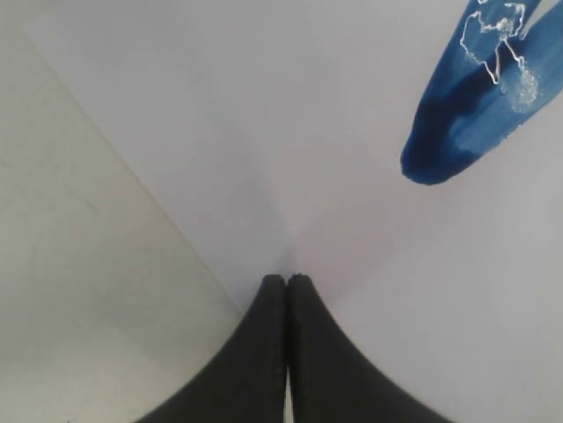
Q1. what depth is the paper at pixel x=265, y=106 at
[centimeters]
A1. 12.2 cm

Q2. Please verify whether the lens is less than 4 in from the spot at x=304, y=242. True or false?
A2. False

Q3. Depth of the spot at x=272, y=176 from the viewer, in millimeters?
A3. 125 mm

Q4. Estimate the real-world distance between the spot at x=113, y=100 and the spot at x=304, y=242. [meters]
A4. 0.066 m

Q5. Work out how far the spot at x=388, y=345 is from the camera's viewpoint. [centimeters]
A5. 14.6 cm

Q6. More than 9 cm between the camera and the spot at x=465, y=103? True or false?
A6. True

